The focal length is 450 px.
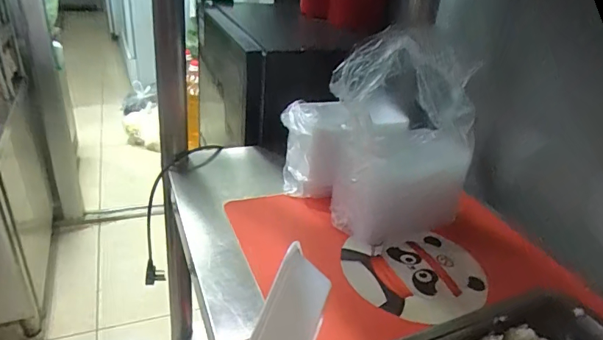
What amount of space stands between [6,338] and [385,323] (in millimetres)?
1560

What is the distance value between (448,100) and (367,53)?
15.0 cm

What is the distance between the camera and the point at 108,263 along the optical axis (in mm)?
2072

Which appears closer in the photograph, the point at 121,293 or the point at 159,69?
the point at 159,69

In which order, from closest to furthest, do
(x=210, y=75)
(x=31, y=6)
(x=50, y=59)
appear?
(x=31, y=6) → (x=50, y=59) → (x=210, y=75)

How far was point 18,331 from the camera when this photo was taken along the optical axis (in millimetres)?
1533

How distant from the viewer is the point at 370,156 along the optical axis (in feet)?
1.857

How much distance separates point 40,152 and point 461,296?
2.178 m

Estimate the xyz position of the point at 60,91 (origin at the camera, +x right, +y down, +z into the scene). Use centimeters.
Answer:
(-111.2, -36.1, 205.8)

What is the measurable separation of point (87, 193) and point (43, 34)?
3.862 ft

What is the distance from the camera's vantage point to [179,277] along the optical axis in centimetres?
84.3

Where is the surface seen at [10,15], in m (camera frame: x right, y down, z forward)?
(-1.109, -0.590, 1.700)

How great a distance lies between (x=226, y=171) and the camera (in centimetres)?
79.4

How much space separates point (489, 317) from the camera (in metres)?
0.457

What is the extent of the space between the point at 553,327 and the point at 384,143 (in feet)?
0.902

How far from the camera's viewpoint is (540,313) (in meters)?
0.484

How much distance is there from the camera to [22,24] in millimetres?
1712

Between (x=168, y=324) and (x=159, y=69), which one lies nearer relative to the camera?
(x=159, y=69)

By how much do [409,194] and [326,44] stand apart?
1.400 ft

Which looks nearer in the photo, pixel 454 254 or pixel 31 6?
pixel 454 254

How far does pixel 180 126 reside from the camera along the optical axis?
1.207m

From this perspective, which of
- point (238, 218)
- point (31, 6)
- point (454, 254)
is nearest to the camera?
point (454, 254)

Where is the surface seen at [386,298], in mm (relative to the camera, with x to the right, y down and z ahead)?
(100, 150, 523)
